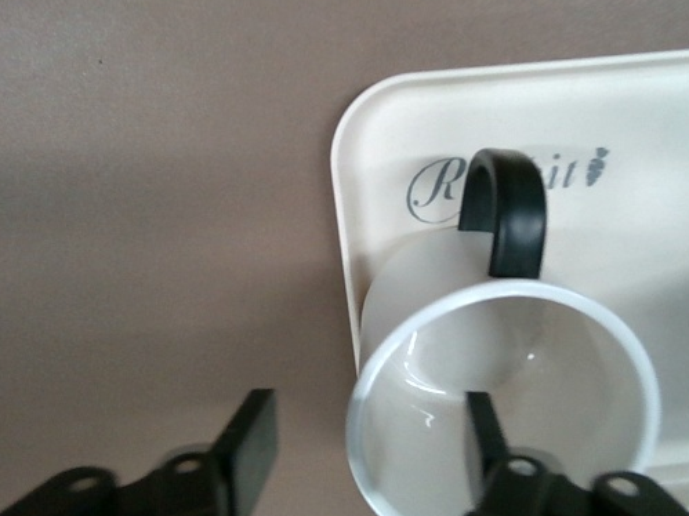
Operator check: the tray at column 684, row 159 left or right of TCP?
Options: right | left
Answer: right
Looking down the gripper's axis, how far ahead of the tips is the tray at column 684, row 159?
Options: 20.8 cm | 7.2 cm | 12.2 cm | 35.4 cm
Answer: 7.2 cm
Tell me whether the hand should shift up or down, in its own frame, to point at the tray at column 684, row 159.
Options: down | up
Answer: up
